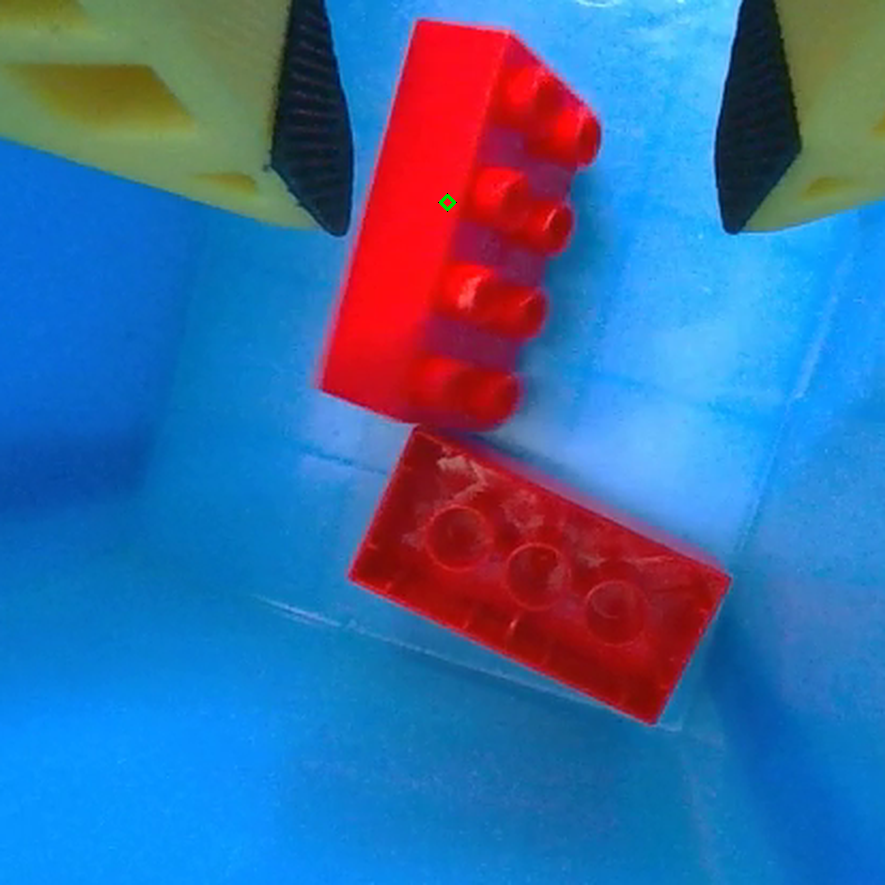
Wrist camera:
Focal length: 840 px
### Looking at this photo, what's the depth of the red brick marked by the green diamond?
roughly 137 mm

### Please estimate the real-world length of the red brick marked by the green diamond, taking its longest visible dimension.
roughly 66 mm

